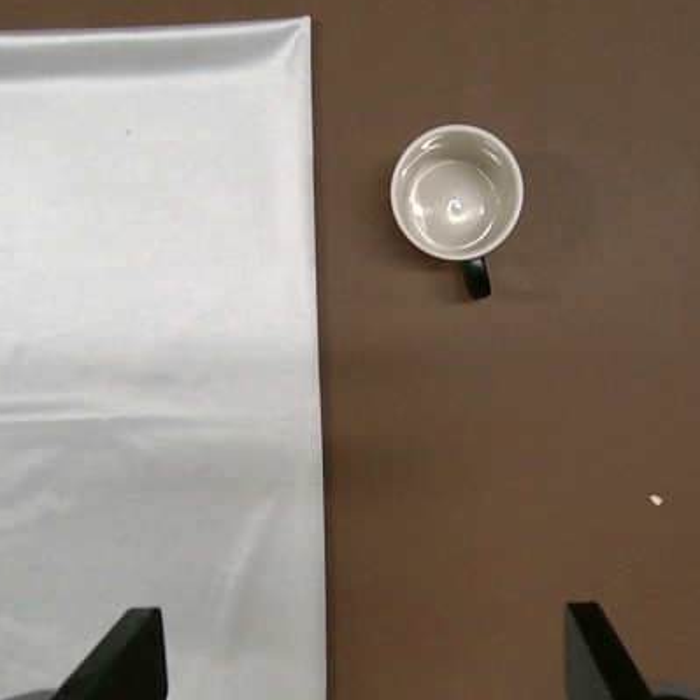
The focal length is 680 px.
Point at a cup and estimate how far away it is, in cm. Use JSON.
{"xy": [455, 181], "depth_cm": 56.3}
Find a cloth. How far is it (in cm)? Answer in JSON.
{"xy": [85, 409], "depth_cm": 60.4}
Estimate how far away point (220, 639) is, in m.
0.627
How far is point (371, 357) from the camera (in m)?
0.588
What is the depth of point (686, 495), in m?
0.590
